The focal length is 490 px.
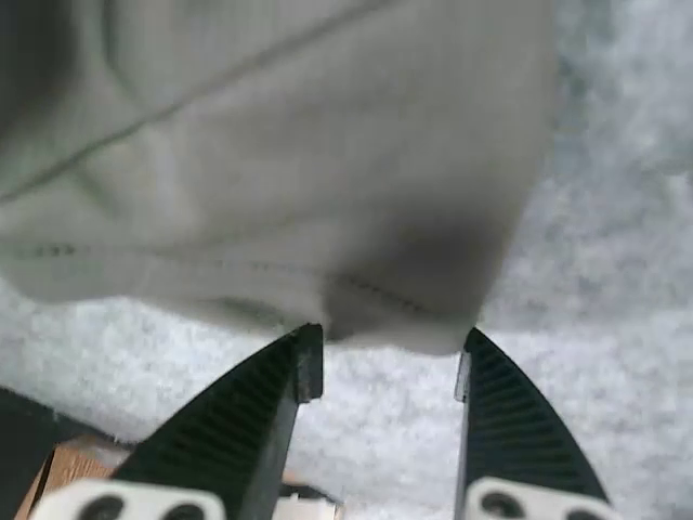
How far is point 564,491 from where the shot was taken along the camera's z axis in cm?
7.7

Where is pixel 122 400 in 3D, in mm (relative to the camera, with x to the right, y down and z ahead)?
(-93, 61, 208)

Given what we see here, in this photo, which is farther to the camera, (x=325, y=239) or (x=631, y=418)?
(x=631, y=418)

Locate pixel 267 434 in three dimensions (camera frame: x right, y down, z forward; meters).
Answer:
(-0.014, 0.033, 0.092)

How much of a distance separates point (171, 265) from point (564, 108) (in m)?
0.10

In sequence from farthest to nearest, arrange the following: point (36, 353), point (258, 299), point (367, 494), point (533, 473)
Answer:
point (367, 494) > point (36, 353) > point (258, 299) > point (533, 473)

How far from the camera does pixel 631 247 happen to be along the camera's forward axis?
118mm

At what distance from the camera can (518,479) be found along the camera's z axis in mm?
79

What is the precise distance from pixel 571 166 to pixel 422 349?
67mm

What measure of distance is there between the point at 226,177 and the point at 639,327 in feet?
0.38

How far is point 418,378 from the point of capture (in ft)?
0.55

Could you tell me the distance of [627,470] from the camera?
7.73 inches

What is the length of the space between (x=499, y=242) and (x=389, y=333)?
43mm

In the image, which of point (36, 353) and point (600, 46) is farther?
point (36, 353)

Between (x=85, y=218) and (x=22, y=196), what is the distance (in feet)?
0.06

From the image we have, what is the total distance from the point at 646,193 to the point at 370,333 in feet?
0.26

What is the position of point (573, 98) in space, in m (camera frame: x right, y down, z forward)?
(0.045, -0.031, 0.095)

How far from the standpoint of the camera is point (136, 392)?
201 mm

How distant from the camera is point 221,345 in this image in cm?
16.6

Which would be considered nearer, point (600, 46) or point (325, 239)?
point (600, 46)

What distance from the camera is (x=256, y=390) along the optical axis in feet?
0.34

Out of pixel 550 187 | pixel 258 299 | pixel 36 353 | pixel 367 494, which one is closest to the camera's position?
pixel 550 187

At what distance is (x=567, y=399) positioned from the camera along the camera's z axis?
16.5 centimetres
